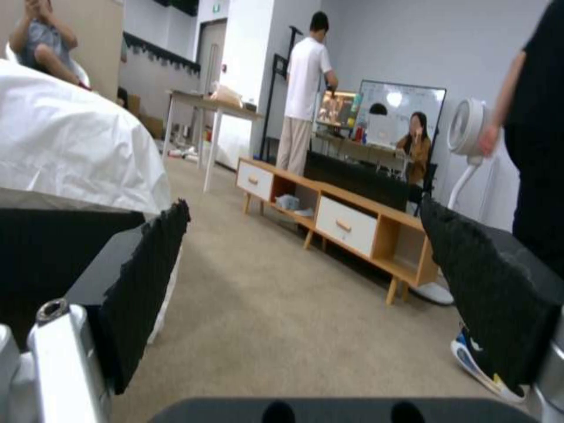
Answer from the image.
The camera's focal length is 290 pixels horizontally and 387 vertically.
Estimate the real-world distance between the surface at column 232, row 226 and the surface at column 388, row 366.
1.4 m
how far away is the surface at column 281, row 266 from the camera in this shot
1.8 m
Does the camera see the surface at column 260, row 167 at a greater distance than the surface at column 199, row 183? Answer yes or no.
no
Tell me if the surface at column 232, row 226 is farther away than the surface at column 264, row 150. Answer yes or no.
no
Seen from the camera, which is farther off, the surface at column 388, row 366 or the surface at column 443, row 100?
the surface at column 443, row 100
